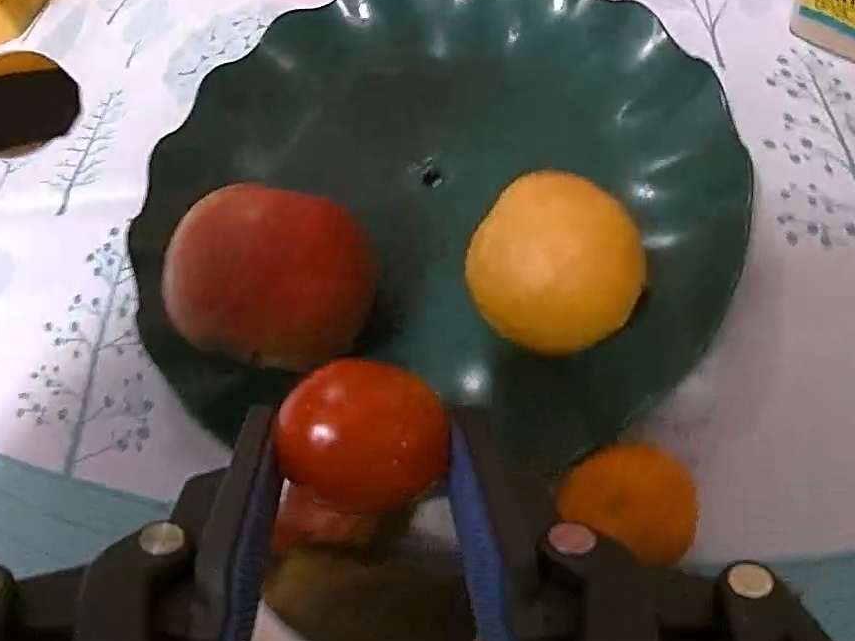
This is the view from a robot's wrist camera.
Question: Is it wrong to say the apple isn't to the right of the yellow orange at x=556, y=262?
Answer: No.

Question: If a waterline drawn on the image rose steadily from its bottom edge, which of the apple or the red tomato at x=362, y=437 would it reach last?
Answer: The apple.

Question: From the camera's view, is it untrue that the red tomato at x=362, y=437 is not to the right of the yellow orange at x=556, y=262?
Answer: No.

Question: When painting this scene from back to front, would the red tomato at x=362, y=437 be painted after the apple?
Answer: Yes.

